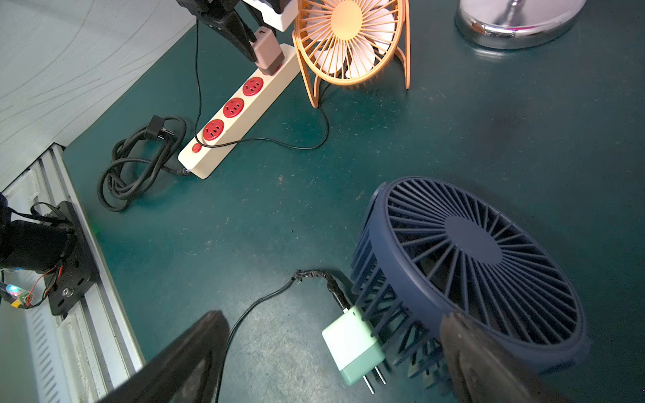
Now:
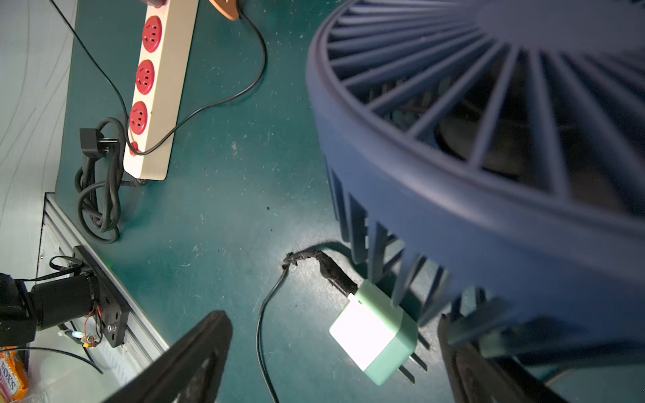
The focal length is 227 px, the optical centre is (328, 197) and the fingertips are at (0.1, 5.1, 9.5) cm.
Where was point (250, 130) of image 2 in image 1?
[298, 173]
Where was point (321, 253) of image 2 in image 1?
[329, 275]
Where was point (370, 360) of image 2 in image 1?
[348, 362]
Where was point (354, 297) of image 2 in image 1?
[349, 310]
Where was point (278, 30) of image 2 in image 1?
[341, 124]
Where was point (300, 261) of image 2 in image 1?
[307, 278]
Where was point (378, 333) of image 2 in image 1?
[361, 340]
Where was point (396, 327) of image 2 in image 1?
[375, 339]
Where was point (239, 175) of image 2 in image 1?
[276, 199]
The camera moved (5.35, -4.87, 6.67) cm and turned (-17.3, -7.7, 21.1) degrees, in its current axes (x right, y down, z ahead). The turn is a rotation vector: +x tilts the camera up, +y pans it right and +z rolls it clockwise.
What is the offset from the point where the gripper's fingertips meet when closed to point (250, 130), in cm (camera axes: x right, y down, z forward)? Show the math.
In image 1: (298, 173)
Lens distortion: small
With the camera's turn undone = (298, 173) rotated by (17.3, 7.7, -21.1) degrees = (307, 109)
Parallax in x = 307 - 250 = 57 px
Pixels from centre = 307 - 328 = -21 px
Depth = (focal length * move right - pixels from centre * move ahead) / parallax = (227 * 5.35 - (-21) * 6.67) / 57 = (1214.45 - (-140.07)) / 57 = 1354.52 / 57 = 23.8 cm
Right of the camera ~ -8.2 cm
Down from the camera ~ -6.6 cm
Offset = (right, down, depth) - fingertips = (-8.2, -6.6, 23.8) - (0.1, 5.1, 9.5) = (-8.3, -11.7, 14.3) cm
Between the fingers? no
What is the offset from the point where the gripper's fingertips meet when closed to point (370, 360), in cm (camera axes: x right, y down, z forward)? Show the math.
In image 1: (348, 362)
Lens distortion: small
With the camera's turn undone = (348, 362) rotated by (17.3, 7.7, -21.1) degrees = (414, 258)
Parallax in y = 258 - 360 = -102 px
Pixels from centre = 258 - 197 = 61 px
Depth = (focal length * move down - pixels from centre * move ahead) / parallax = (227 * (-4.87) - 61 * 6.67) / (-102) = (-1105.49 - 406.87) / (-102) = -1512.36 / (-102) = 14.8 cm
Right of the camera ~ 2.8 cm
Down from the camera ~ 10.0 cm
Offset = (right, down, depth) - fingertips = (2.8, 10.0, 14.8) - (0.1, 5.1, 9.5) = (2.7, 4.9, 5.3) cm
Between the fingers? no
